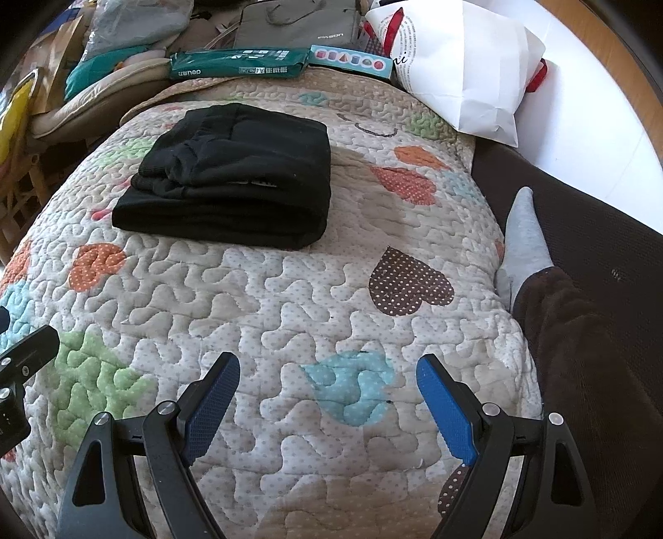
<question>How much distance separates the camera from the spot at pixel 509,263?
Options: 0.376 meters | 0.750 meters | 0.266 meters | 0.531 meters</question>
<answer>0.266 meters</answer>
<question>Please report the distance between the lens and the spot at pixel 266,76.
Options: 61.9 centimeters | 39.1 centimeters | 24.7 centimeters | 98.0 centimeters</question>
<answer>39.1 centimeters</answer>
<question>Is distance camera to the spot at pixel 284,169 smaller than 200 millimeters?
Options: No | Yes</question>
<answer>Yes</answer>
